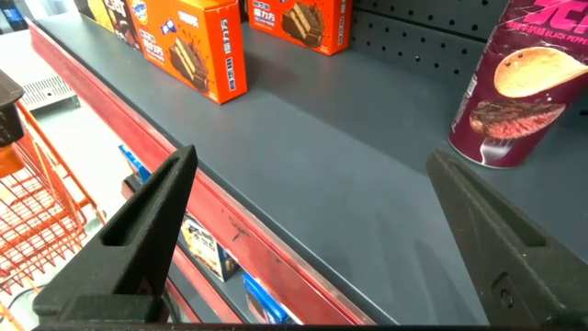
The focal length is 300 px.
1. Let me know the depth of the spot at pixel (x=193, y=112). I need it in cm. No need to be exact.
35 centimetres.
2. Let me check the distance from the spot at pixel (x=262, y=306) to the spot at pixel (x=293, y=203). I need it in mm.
Approximately 281 millimetres.
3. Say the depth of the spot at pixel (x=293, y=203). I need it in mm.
Depth: 257 millimetres.
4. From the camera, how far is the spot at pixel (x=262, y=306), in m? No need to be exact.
Estimated at 0.46 metres.
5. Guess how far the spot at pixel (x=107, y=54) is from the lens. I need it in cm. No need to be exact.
Estimated at 46 centimetres.
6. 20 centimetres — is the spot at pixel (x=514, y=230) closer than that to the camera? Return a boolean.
true
